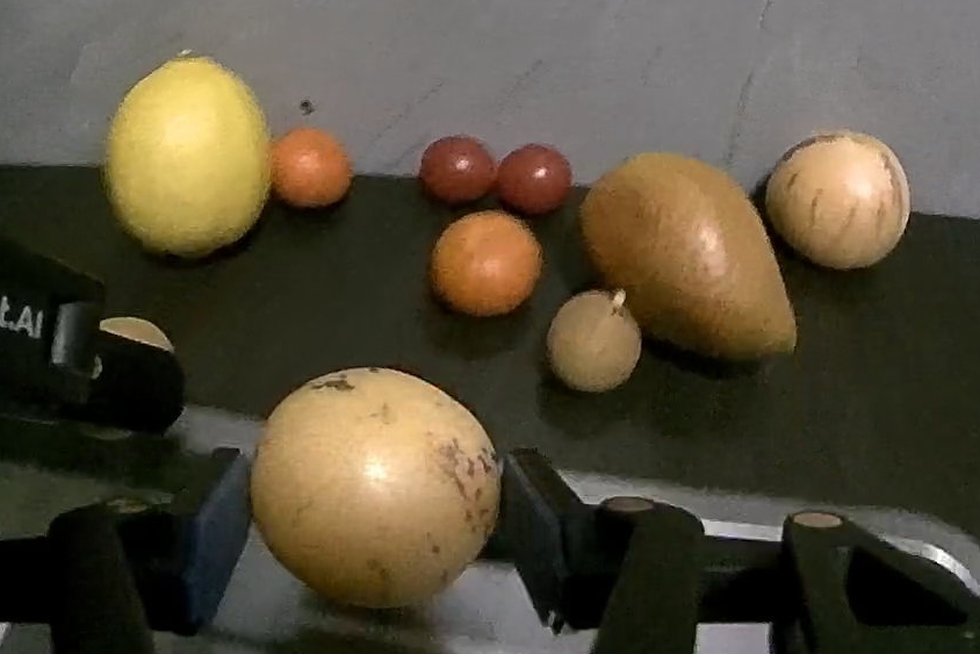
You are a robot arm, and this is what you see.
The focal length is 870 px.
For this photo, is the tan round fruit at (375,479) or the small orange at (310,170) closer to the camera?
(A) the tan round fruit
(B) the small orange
(A)
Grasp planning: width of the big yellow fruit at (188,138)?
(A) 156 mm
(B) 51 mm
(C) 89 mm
(B)
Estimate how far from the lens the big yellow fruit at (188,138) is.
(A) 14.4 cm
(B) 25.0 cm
(B)
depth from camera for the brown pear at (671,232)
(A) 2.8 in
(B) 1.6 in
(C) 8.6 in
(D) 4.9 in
(C)
